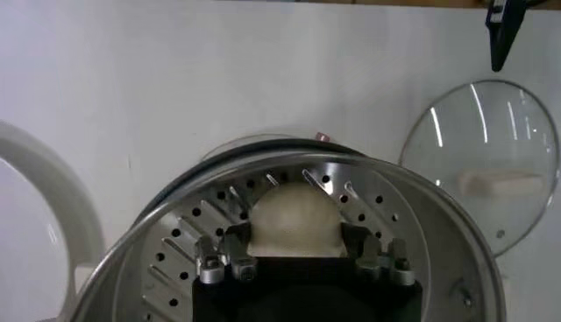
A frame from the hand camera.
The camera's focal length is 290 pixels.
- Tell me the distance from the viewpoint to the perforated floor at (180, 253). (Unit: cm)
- About 22.8 centimetres
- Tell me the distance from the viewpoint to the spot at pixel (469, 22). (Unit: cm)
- About 41.4 centimetres
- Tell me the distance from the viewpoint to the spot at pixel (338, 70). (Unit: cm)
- About 38.6 centimetres
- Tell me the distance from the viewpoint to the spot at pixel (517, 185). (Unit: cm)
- About 39.2 centimetres
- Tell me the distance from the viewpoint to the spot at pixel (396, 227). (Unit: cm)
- About 26.7 centimetres
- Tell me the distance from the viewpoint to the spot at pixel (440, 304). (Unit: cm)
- About 26.7 centimetres
